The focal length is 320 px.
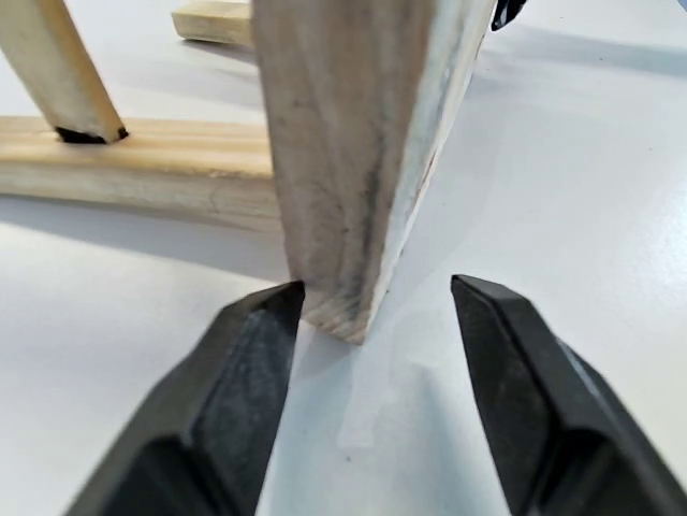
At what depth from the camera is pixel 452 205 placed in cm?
15.8

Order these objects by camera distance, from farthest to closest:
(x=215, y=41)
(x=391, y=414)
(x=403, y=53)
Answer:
(x=215, y=41) → (x=391, y=414) → (x=403, y=53)

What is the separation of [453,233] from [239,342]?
11.1 cm

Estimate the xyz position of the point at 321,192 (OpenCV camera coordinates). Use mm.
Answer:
(-9, -18, 73)

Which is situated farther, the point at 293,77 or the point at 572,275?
the point at 572,275

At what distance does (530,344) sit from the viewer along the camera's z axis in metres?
0.061

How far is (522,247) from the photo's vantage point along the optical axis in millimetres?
142

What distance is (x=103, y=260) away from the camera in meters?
0.132

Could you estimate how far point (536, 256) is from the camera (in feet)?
0.456

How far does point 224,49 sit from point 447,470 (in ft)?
1.039

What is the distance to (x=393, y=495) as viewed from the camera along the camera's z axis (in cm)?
8.9

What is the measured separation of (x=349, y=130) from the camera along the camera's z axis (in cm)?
6.0

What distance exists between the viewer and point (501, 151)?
186mm

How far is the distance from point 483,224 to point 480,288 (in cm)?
7.8

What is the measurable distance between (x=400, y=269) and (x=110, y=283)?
11.5 cm

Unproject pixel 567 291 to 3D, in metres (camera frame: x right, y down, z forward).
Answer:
(0.079, 0.007, 0.127)

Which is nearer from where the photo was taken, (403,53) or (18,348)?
(403,53)

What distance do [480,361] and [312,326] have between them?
0.200 feet

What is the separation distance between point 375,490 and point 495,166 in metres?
0.162

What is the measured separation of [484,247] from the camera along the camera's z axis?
0.142 metres

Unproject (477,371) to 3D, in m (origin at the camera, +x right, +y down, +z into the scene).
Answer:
(0.029, 0.024, 0.082)

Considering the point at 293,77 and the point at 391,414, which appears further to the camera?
the point at 391,414

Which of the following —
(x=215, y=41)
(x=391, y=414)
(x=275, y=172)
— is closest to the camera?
(x=275, y=172)
